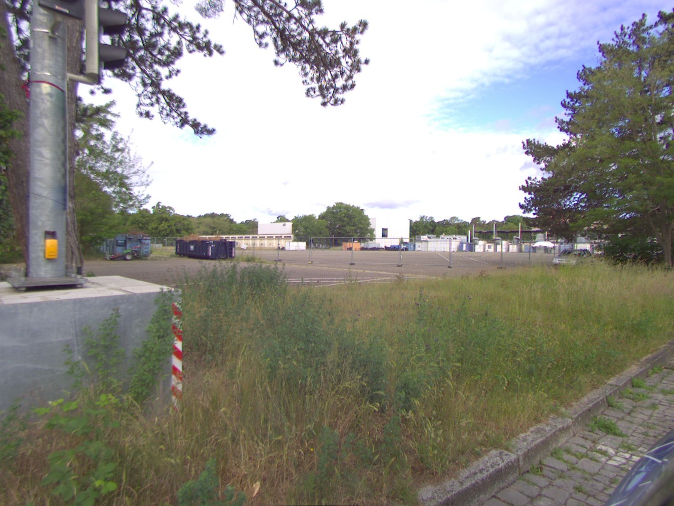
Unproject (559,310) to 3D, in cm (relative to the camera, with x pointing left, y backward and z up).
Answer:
(-437, -843, -108)

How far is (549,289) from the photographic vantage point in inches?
397

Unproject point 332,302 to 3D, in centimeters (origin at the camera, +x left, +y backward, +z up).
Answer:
(9, -757, -86)

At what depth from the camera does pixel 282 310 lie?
250 inches

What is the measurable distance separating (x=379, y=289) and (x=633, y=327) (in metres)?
4.64

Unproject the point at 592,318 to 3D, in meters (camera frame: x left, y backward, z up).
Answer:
(-3.89, -6.57, -0.97)

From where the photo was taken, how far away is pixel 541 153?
1408 inches

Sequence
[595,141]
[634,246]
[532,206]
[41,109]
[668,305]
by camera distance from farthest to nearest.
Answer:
[532,206] → [634,246] → [595,141] → [668,305] → [41,109]

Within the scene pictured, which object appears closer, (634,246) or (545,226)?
(634,246)

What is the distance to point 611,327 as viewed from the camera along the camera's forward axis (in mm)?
6673

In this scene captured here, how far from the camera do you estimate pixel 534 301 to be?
8.64 m

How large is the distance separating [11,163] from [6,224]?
76 cm

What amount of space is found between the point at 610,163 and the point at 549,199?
18.0 ft

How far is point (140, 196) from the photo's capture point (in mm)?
25354

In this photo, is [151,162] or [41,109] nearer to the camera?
[41,109]

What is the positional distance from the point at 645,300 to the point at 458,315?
4.93 m

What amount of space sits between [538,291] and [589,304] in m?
1.85

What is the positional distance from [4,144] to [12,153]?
0.17m

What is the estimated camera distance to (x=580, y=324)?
7.03 m

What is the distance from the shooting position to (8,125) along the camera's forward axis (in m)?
5.92

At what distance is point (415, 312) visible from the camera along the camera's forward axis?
7.41 metres

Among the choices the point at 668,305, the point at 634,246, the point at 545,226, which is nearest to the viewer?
the point at 668,305

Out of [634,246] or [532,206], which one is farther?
[532,206]
